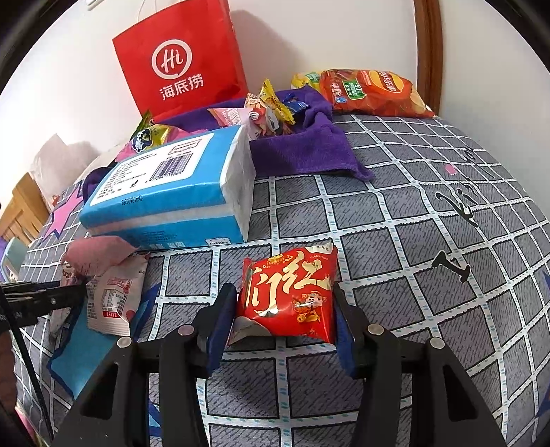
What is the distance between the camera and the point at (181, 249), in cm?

15.7 centimeters

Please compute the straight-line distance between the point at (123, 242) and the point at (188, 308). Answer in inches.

2.6 inches

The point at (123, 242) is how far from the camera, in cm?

12.7 centimeters

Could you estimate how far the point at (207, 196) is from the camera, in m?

0.119 meters

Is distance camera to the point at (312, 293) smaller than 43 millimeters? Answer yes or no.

no

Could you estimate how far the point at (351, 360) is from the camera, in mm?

61 millimeters

